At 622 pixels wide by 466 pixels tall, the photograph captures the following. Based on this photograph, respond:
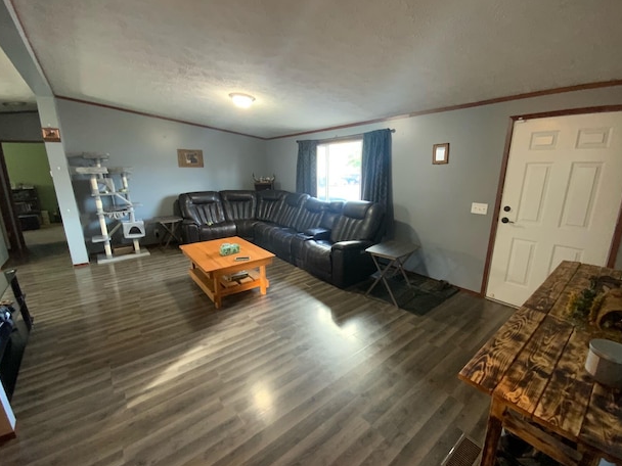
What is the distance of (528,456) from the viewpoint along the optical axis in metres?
1.09

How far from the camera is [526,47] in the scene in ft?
5.40

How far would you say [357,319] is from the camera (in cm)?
250

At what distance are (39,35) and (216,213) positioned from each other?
10.5 feet

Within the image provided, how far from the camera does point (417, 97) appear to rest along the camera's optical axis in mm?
2708

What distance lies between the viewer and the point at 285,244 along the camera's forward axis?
400cm

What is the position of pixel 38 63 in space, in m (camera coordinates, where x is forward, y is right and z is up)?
(2.77, -2.83, 1.76)

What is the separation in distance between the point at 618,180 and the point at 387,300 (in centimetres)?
214

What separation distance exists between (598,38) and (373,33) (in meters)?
1.28

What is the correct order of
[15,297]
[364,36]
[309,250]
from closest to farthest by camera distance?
[364,36] → [15,297] → [309,250]

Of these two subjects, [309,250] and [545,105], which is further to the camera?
[309,250]

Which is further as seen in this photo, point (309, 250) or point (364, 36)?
point (309, 250)

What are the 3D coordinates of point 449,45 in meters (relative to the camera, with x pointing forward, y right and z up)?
(1.71, 0.92, 1.24)

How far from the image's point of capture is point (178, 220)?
15.7ft

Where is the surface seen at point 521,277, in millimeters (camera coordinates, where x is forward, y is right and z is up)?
(2632, 2149, -454)

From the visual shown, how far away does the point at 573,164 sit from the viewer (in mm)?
2224

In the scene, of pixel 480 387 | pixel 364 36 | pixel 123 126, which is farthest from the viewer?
pixel 123 126

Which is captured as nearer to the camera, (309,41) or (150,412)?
(150,412)

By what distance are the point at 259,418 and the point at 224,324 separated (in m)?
1.07

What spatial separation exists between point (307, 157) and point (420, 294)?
3.18 meters

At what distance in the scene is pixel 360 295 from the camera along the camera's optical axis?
2967 millimetres

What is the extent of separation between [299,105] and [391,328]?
9.39 ft

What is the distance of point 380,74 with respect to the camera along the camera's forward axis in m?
2.25
